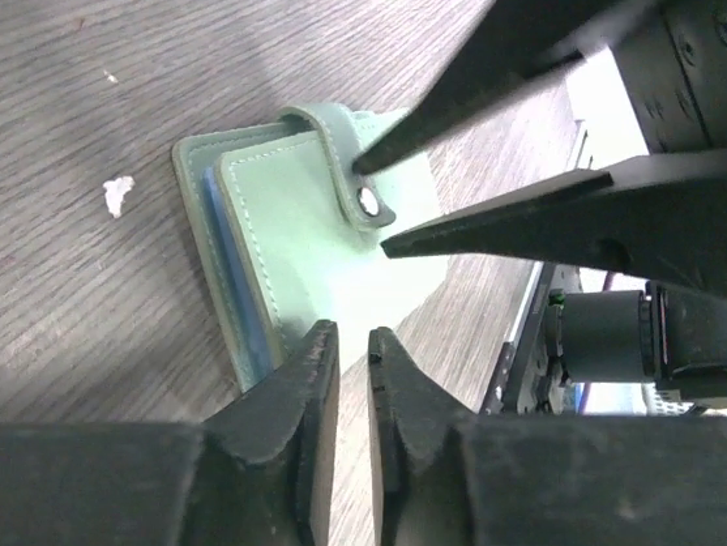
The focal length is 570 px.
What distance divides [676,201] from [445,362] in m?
0.19

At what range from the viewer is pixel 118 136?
130 mm

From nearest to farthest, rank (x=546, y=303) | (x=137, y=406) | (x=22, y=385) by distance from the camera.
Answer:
(x=22, y=385), (x=137, y=406), (x=546, y=303)

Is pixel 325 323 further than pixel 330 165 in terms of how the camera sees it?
No

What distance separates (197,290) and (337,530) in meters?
0.10

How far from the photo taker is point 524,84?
0.11 metres

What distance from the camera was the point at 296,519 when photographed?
0.07 m

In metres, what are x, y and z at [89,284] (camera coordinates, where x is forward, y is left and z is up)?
(0.121, 0.059, -0.002)

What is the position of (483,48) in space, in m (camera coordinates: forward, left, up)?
(0.114, -0.024, 0.045)

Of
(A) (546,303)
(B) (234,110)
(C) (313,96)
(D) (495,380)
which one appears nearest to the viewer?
(B) (234,110)

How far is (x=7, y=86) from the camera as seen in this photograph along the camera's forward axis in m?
0.11

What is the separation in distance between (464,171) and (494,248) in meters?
0.18

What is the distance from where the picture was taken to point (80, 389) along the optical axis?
0.386ft

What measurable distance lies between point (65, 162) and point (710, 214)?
0.12 metres

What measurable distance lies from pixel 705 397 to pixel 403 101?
0.795 feet

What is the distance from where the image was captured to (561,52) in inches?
4.02

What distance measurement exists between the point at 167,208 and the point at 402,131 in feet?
0.21

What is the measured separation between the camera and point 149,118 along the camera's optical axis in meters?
0.14

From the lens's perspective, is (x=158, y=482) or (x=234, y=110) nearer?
(x=158, y=482)

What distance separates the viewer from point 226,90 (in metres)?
0.16

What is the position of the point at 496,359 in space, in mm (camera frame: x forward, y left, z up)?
(326, -77, -50)

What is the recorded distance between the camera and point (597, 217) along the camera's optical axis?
0.362 ft
